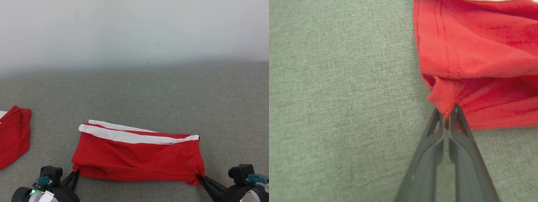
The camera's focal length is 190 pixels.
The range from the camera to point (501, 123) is 10.1 cm.
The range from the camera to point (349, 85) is 12.6 cm.
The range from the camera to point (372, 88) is 12.4 cm.
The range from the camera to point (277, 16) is 16.8 cm.
